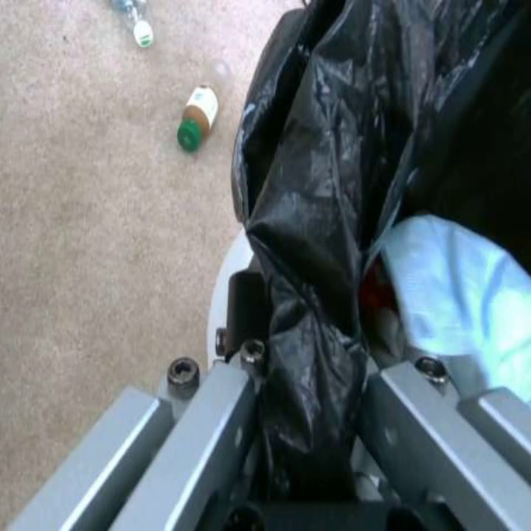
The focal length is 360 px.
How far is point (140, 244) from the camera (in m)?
0.53
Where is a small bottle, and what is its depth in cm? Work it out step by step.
Pixel: (197, 118)
Edge pixels: (189, 99), (217, 111)
Apparent size = sqrt((217 - 189)^2 + (111 - 99)^2) = 30 px
True size: about 5.1 cm
Depth = focal length * true size / apparent size = 360 * 5.1 / 30 = 61.2 cm
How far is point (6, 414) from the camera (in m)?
0.39
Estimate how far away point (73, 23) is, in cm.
66.4
